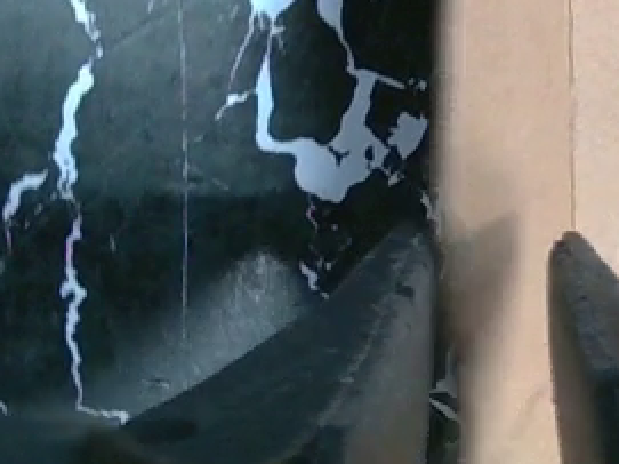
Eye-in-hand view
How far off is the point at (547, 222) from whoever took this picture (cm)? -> 18.5
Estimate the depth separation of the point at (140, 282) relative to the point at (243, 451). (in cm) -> 8.5
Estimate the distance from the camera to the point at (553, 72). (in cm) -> 17.5
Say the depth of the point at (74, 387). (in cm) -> 15.9
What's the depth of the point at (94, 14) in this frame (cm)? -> 14.3
